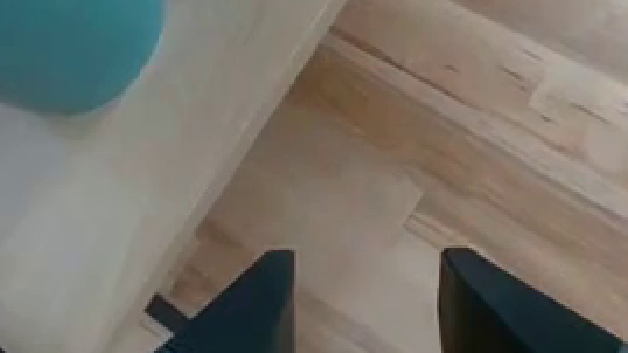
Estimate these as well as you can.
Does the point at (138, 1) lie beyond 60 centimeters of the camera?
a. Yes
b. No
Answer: b
